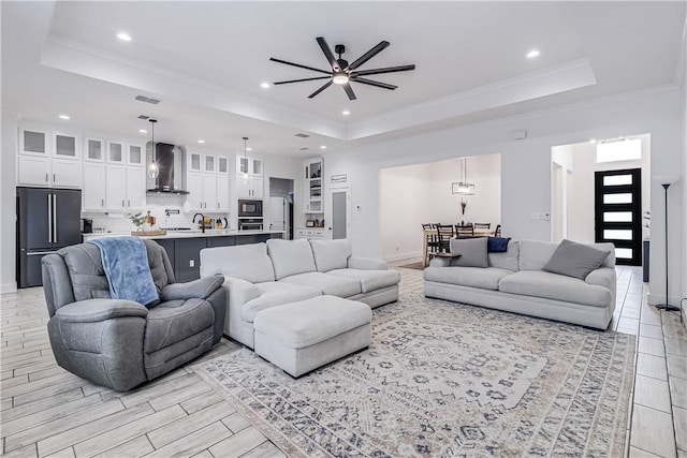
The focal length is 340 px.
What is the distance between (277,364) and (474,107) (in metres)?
4.78

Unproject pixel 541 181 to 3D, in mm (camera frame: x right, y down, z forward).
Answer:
(3203, -764, 5461)

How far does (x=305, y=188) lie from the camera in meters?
9.61

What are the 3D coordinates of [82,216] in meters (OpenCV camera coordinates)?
(-5.06, -0.25, 6.54)

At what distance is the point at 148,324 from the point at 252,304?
0.85 m

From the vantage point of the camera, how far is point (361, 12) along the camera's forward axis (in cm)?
324

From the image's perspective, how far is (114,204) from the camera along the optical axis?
6.68 m

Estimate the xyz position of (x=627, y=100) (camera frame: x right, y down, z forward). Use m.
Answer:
(3.92, -1.78, 4.66)

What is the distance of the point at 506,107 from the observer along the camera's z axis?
203 inches

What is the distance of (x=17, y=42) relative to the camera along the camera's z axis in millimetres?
3227

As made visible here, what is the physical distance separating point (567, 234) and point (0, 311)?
1087 centimetres

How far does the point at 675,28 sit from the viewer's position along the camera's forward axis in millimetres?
3020

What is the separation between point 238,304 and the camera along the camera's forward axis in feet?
10.3

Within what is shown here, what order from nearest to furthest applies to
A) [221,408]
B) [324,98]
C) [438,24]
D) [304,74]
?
1. [221,408]
2. [438,24]
3. [304,74]
4. [324,98]

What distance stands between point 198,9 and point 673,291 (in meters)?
6.47

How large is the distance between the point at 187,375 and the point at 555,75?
5525 millimetres

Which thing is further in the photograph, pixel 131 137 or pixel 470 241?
pixel 131 137

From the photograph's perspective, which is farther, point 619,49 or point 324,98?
point 324,98

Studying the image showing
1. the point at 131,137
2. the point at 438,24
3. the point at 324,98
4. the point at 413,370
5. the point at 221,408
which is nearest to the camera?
the point at 221,408

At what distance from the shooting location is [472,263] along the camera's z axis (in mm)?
4914

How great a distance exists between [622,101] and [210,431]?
6.15 metres

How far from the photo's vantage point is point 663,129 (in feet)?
14.6

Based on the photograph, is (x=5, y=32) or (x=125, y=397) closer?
(x=125, y=397)
